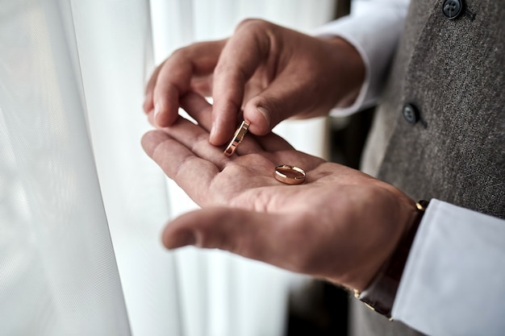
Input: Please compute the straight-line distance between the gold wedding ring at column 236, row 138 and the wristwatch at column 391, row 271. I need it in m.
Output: About 0.113 meters
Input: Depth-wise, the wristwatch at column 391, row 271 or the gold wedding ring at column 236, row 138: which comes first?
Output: The wristwatch
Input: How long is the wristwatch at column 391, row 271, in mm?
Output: About 58 millimeters
